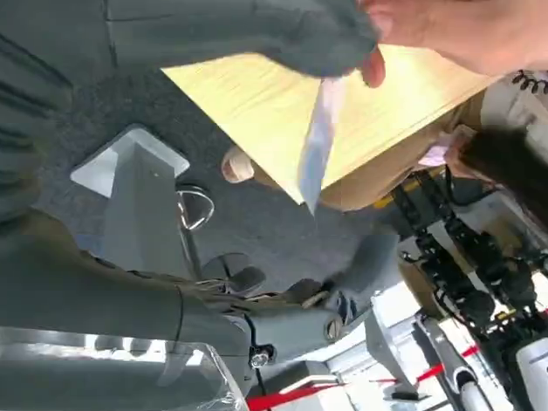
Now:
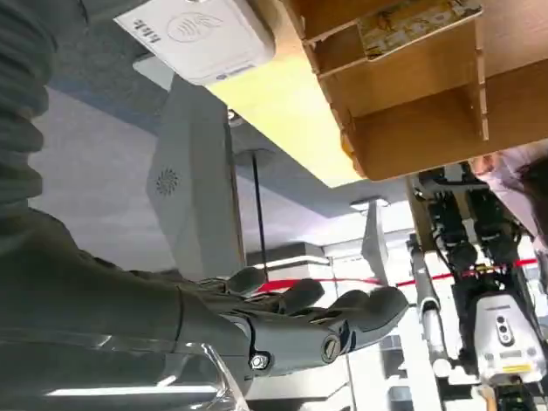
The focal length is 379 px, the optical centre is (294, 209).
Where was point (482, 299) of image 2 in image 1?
[519, 352]
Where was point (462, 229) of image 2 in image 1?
[465, 279]
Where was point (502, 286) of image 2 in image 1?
[534, 332]
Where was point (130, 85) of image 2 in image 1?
[72, 204]
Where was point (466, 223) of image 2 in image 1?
[468, 275]
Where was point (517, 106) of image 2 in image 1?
out of view
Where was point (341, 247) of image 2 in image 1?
[346, 357]
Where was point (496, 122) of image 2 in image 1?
out of view
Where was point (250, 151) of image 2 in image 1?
[219, 258]
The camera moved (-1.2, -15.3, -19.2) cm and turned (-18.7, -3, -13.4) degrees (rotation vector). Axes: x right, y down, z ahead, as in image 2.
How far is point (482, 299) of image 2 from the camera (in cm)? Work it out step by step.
Match in image 1: (519, 352)
Lens distortion: small
Without the rotation = (519, 352) rotated by (18.7, 3, 13.4) degrees = (502, 272)
Shift in y = 272 − 299 = -27 px
Pixels from centre = 272 − 209 = 63 px
Depth = (focal length × move down − pixels from centre × move ahead) ÷ shift = (379 × (-15.3) − 63 × (-19.2)) ÷ (-27) = (-5798.7 − (-1209.6)) ÷ (-27) = -4589.1 ÷ (-27) = 170.0 cm
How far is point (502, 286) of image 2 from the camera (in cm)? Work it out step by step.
Match in image 1: (534, 332)
Lens distortion: small
Without the rotation = (534, 332) rotated by (18.7, 3, 13.4) degrees = (524, 259)
Shift in y = 259 − 286 = -27 px
Pixels from centre = 259 − 209 = 50 px
Depth = (focal length × move down − pixels from centre × move ahead) ÷ shift = (379 × (-15.3) − 50 × (-19.2)) ÷ (-27) = (-5798.7 − (-960)) ÷ (-27) = -4838.7 ÷ (-27) = 179.2 cm
